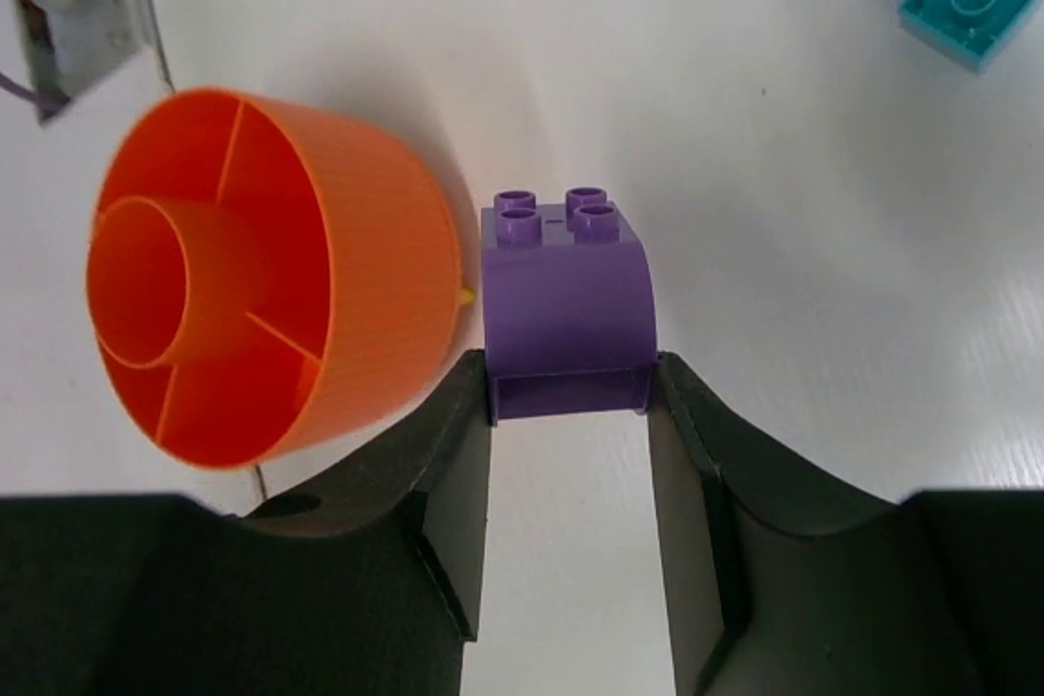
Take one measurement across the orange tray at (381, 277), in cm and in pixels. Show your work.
Physical size: about 14.2 cm
Edges: (90, 249), (454, 334)
Apparent size = sqrt((454 - 90)^2 + (334 - 249)^2) = 374 px
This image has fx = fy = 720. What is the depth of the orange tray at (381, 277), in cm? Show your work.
Depth = focal length * physical size / apparent size = 720 * 14.2 / 374 = 27.3 cm
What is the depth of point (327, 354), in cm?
24.3
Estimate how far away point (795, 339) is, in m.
0.267
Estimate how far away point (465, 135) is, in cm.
33.1
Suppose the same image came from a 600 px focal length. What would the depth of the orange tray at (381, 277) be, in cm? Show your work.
Depth = focal length * physical size / apparent size = 600 * 14.2 / 374 = 22.8 cm
